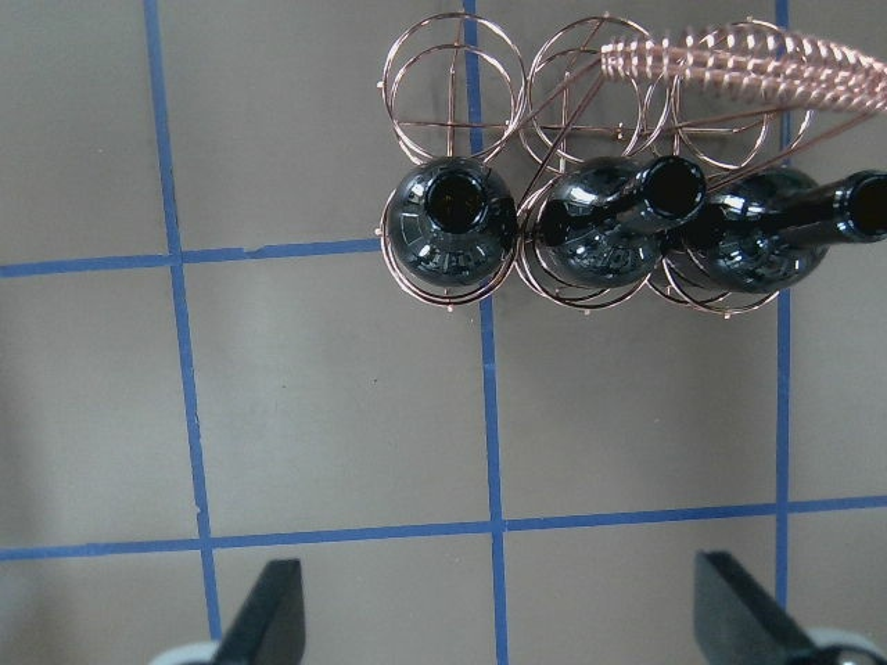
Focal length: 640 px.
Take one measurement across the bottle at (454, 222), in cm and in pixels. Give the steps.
Actual size ≈ 7.1 cm
Opposite edges: (387, 222), (516, 222)
Size in the image = 516 − 387 = 129 px
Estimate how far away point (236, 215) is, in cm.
50.6
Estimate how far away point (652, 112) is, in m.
0.50
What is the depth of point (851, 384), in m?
0.52
